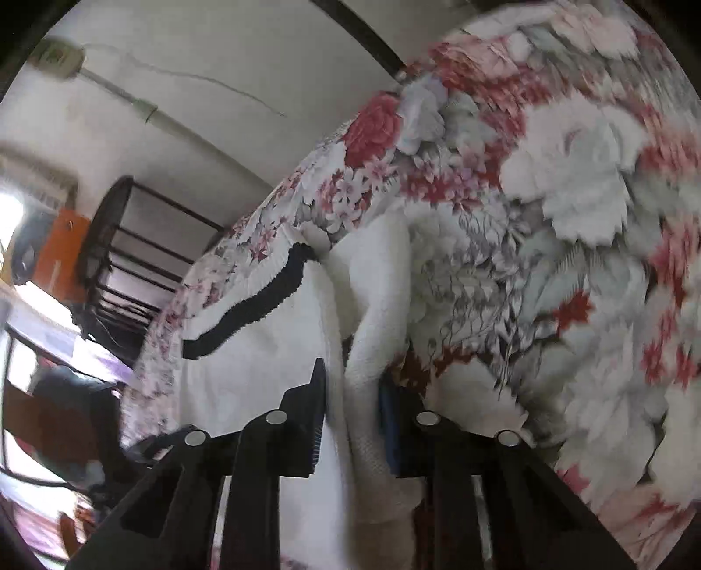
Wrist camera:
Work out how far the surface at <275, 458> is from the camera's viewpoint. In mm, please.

Seen from the camera, the surface at <275, 458> lies at a depth of 64 mm.

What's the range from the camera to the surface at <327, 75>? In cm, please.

The surface at <327, 75> is at a depth of 45.4 cm.

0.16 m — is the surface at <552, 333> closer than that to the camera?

Yes.

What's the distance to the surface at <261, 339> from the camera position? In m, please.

The z-distance from the camera to the surface at <261, 339> is 0.185 m.

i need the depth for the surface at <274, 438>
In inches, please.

The z-distance from the camera to the surface at <274, 438> is 2.7 in.

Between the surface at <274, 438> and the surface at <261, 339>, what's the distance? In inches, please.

Going straight from the surface at <274, 438> to the surface at <261, 339> covers 4.9 in.

